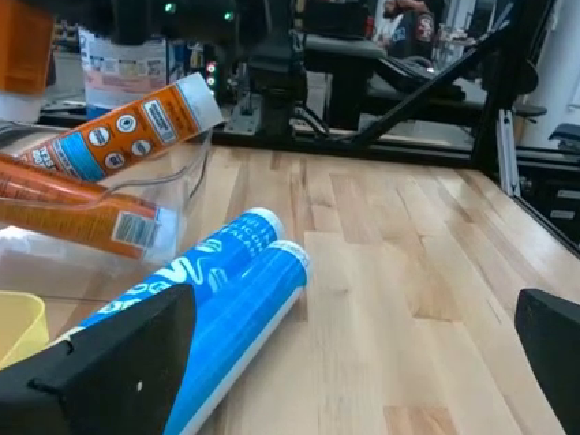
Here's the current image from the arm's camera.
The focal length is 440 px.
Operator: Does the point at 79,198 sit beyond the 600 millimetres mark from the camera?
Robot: no
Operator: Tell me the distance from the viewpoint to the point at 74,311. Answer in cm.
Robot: 32.7 centimetres
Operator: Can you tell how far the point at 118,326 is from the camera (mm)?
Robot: 82 millimetres
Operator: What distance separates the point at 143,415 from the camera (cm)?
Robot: 8.3 centimetres
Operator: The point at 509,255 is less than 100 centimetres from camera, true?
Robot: yes
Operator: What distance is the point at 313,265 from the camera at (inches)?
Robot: 16.5 inches
